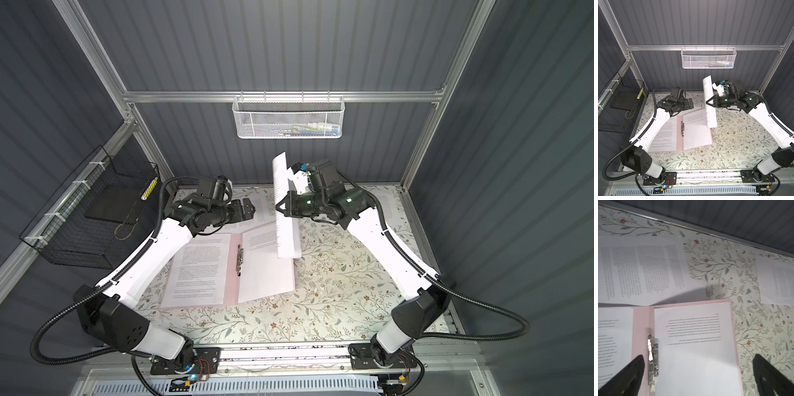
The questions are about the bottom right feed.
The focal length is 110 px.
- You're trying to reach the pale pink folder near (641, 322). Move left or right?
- left
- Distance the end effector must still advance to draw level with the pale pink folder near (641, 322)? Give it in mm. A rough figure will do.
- 181mm
